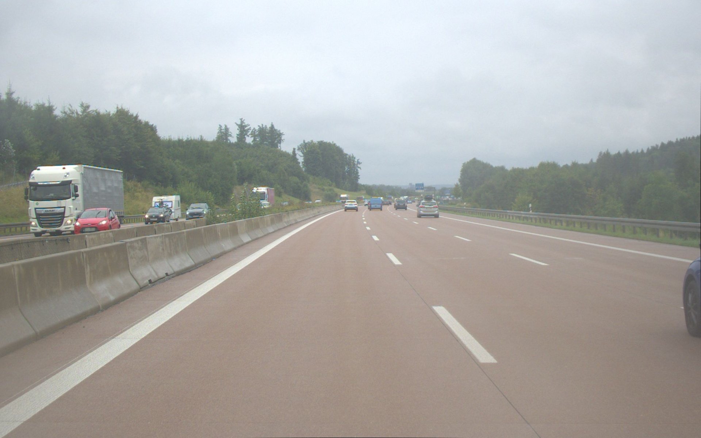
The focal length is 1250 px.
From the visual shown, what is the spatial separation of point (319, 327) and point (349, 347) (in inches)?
75.3

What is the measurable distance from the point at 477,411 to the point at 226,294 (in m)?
10.8

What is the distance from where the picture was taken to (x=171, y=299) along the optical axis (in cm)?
1841

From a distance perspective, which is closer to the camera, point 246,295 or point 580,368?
point 580,368

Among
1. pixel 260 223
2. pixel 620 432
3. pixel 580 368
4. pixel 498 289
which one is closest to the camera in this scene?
pixel 620 432

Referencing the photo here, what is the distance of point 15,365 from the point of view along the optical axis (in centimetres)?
1123

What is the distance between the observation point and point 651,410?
9020 mm

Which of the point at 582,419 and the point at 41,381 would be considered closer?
the point at 582,419

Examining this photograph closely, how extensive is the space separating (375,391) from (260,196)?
48295 mm

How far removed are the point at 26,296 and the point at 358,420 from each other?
5.88m

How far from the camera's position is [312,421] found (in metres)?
8.41

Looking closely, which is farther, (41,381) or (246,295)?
(246,295)

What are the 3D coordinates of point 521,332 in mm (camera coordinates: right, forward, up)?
(1980, 14294, -1339)

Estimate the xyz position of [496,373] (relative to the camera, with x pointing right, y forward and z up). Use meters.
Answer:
(1.30, 10.93, -1.38)

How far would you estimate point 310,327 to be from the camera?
14618mm

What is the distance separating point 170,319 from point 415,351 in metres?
4.21

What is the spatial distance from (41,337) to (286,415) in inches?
201

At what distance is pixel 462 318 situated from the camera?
1594cm

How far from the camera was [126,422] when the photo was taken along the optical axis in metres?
8.42

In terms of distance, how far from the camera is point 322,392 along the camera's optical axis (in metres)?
9.82

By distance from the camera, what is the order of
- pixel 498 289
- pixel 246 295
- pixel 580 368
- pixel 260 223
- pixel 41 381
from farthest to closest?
pixel 260 223 → pixel 498 289 → pixel 246 295 → pixel 580 368 → pixel 41 381

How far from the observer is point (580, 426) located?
8.42 meters

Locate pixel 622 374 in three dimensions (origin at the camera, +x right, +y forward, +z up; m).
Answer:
(2.41, 10.96, -1.39)
